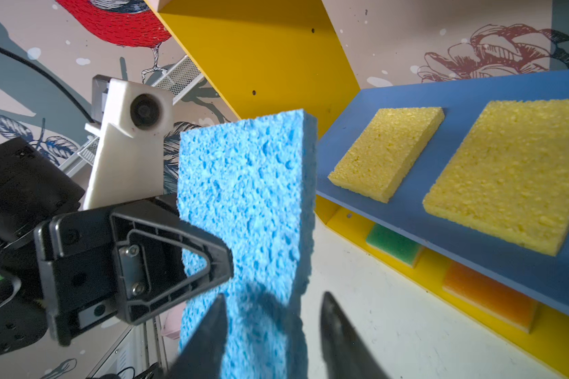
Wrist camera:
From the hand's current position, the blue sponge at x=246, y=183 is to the left.
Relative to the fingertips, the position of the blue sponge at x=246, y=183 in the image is higher.
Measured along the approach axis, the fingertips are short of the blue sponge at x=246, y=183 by 32 mm.
